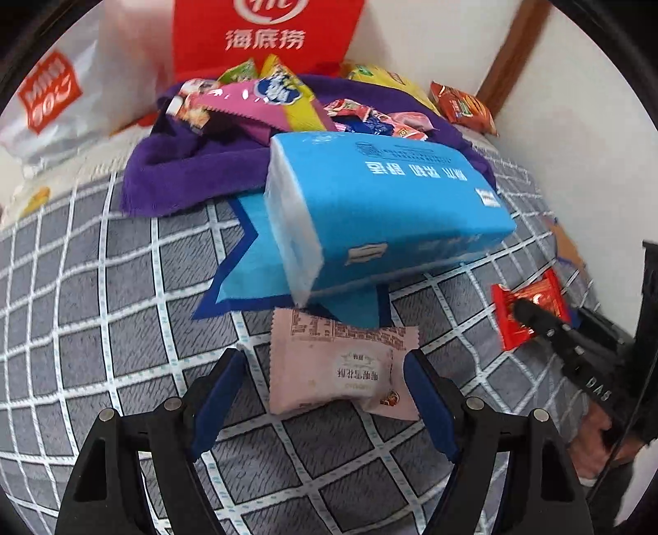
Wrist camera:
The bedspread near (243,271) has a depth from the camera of 14 cm.
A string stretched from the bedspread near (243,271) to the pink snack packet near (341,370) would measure 8 cm.
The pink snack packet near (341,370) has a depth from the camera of 11 cm.
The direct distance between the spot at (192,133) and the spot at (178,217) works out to 9 cm.
